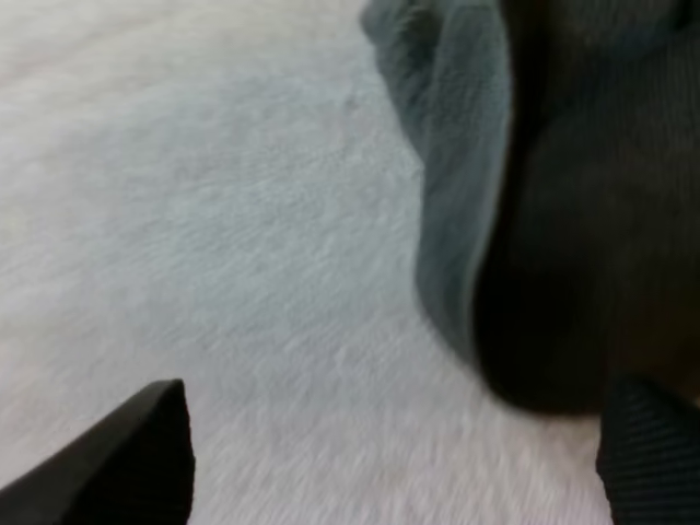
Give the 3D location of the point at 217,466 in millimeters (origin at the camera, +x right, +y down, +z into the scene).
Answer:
(-60, 83, 286)

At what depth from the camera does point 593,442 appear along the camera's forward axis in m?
0.224

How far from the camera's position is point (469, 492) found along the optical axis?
23.7 cm

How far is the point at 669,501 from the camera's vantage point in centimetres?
8.8

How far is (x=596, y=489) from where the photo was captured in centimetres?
21.9

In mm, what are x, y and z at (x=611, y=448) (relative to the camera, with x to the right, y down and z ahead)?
(40, 28, 106)

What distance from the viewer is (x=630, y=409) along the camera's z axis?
0.101 metres

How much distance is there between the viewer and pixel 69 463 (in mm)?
80

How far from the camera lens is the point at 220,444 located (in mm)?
289

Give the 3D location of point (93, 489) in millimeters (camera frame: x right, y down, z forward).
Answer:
(-30, 25, 76)

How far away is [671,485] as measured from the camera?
8.8cm

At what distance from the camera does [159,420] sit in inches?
3.71
